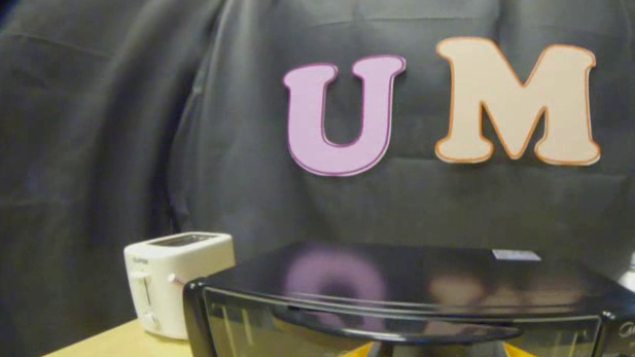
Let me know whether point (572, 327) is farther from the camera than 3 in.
yes
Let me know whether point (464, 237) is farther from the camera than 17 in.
yes
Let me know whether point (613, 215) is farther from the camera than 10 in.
yes
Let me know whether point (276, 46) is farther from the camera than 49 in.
no
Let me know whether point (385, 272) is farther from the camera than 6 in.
yes
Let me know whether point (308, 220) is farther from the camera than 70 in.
no
